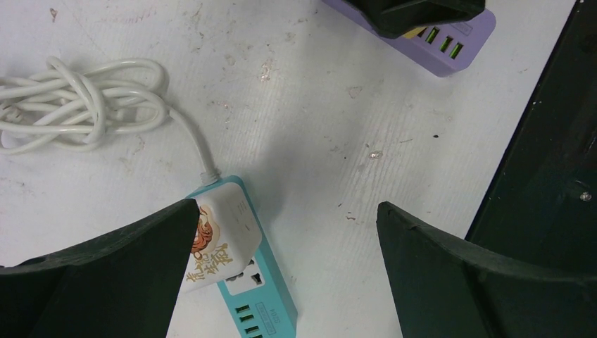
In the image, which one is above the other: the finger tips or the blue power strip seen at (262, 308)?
The finger tips appear above the blue power strip seen at (262, 308) in the image.

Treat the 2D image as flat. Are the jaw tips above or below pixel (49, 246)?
In the 2D image, the jaw tips are above pixel (49, 246).

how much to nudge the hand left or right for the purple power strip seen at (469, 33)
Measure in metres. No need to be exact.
Maybe 0.13 m right.

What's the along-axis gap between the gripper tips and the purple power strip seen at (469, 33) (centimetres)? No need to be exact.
Something like 14 cm.

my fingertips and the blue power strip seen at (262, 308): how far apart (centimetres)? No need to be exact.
approx 16 cm

